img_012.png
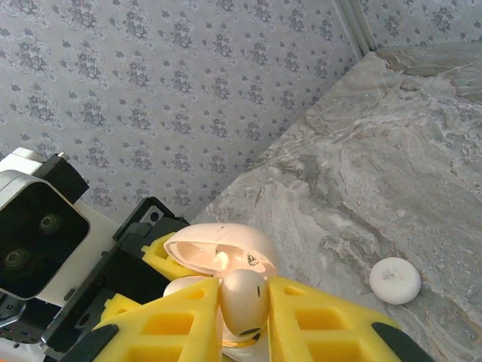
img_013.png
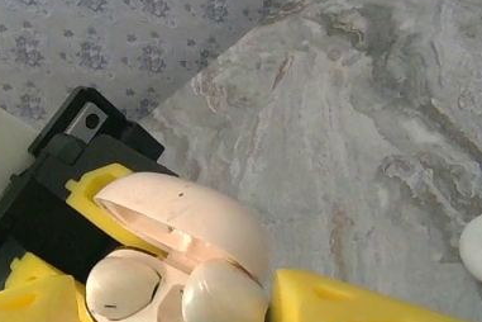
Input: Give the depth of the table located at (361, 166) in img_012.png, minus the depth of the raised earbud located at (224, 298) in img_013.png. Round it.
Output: 15 inches
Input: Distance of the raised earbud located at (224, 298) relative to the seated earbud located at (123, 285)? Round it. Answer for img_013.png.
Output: 1 inch
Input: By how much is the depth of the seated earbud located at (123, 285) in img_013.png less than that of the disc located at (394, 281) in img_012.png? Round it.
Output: 7 inches
